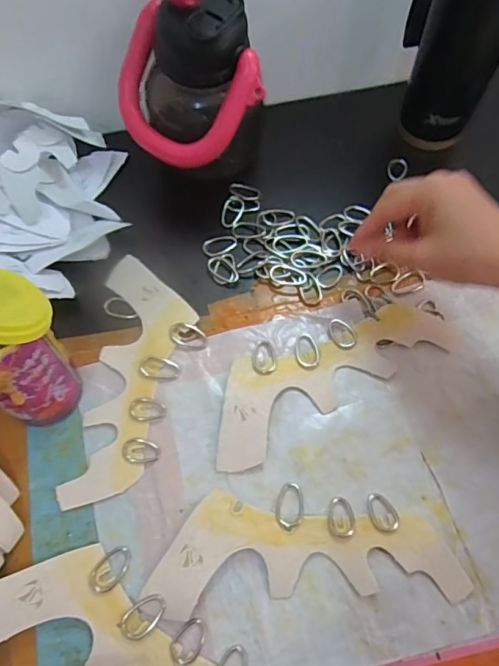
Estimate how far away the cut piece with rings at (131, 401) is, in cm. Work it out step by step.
Endpoints: (132, 256), (71, 510)
Actual span ≈ 22.2 cm
Span in the image = √((132 - 71)² + (510 - 256)²) = 261 px
Focal length ≈ 480 px
Distance = focal length · actual span / span in the image = 480 · 22.2 / 261 = 40.8 cm
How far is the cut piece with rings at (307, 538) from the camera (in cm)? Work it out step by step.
Endpoints: (141, 596), (467, 572)
Actual span ≈ 23.8 cm
Span in the image = √((467 - 141)² + (596 - 572)²) = 327 px
Distance = focal length · actual span / span in the image = 480 · 23.8 / 327 = 34.9 cm
